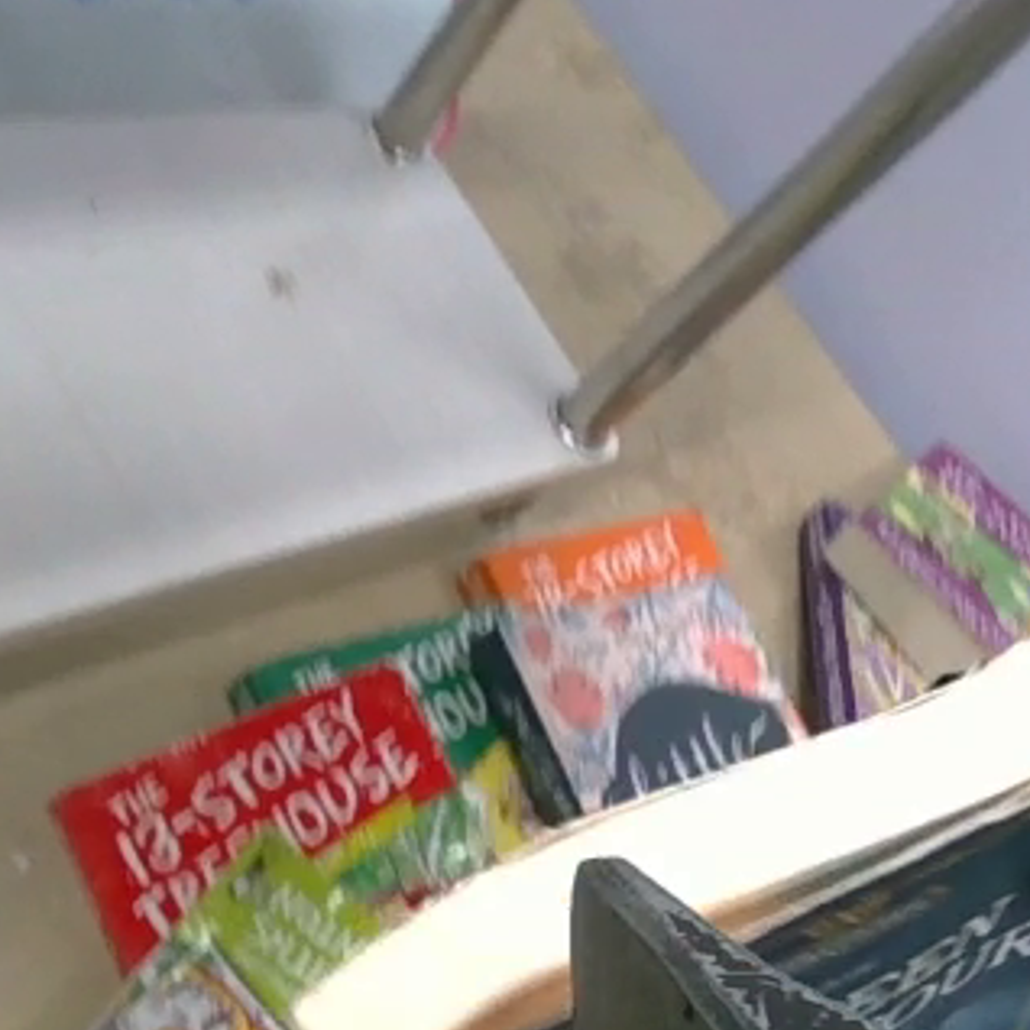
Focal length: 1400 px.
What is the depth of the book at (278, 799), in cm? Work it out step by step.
Actual span ≈ 12.8 cm
Edges: (89, 883), (429, 732)
Apparent span = √((429 − 89)² + (883 − 732)²) = 372 px
Depth = focal length × actual span / apparent span = 1400 × 12.8 / 372 = 48.2 cm
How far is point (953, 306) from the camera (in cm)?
82.2
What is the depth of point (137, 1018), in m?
0.40
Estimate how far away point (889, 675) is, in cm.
67.3
